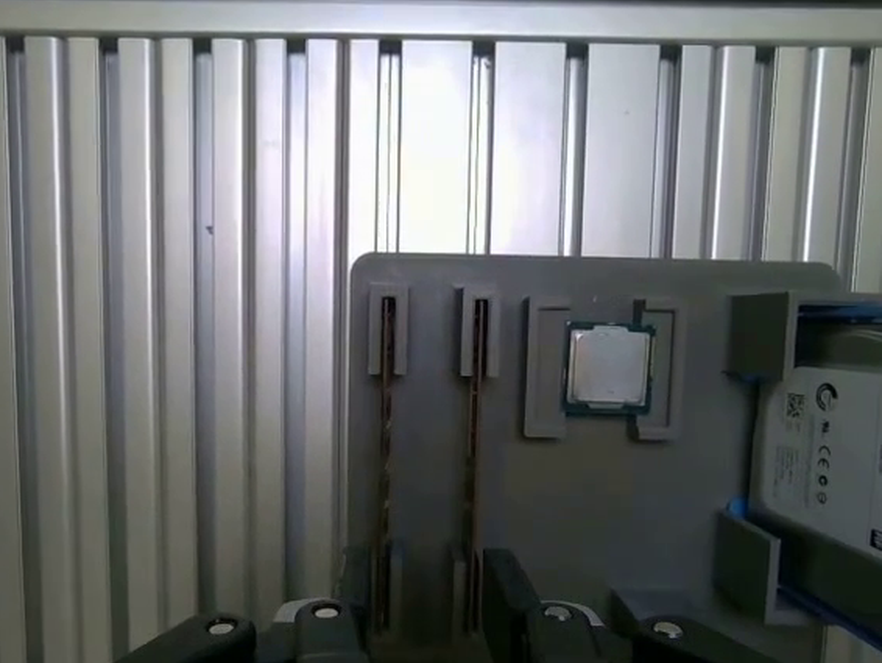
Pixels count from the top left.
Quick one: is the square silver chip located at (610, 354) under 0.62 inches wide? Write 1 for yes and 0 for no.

0

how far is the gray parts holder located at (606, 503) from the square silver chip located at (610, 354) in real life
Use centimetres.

about 6.5 centimetres

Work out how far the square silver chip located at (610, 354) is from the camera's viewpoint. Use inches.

about 9.7 inches

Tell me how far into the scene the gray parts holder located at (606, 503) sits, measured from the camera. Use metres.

about 0.264 metres

